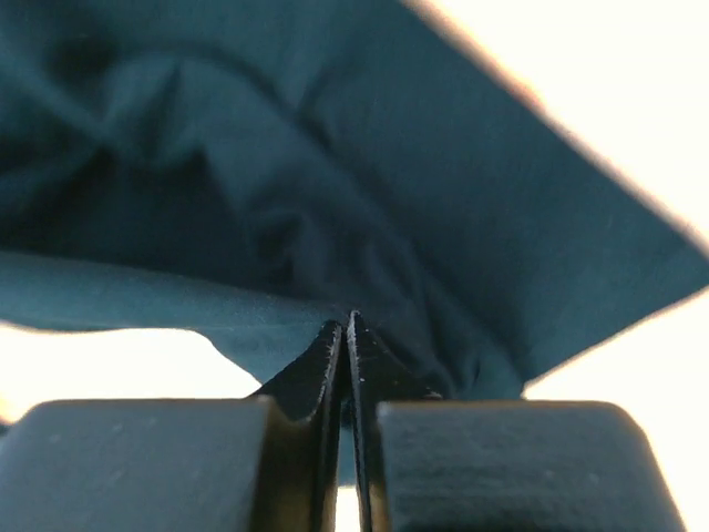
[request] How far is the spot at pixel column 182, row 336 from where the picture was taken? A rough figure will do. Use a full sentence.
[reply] The range from the camera to the spot at pixel column 182, row 336 is 29 centimeters.
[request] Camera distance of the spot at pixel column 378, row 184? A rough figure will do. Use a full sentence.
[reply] The distance between the lens and the spot at pixel column 378, row 184 is 19 centimeters.
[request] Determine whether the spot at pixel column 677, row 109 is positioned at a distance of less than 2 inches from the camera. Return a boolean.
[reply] false
